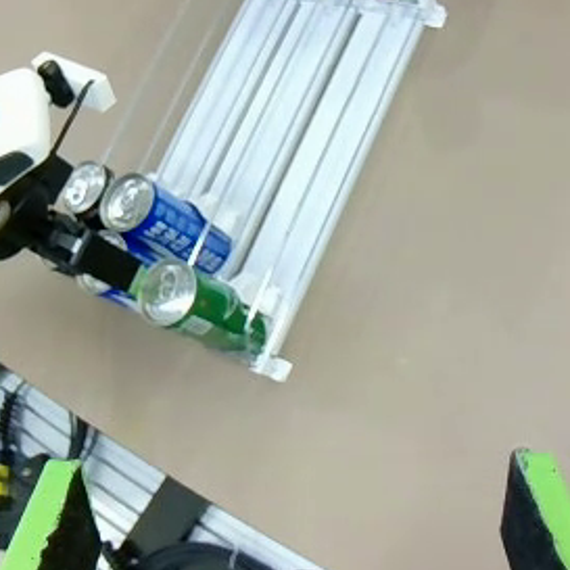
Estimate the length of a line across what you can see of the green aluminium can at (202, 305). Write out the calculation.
Physical size ≈ 4.6 cm
Opposite edges: (189, 333), (216, 279)
Apparent size = √((216 - 189)² + (333 - 279)²) = 60 px
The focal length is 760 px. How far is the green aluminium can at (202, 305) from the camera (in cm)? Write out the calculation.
Depth = focal length × physical size / apparent size = 760 × 4.6 / 60 = 58.3 cm
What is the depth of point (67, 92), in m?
0.493
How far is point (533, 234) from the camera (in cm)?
60.6
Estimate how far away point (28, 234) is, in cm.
48.3
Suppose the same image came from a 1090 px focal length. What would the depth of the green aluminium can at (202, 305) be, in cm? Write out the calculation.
Depth = focal length × physical size / apparent size = 1090 × 4.6 / 60 = 83.6 cm
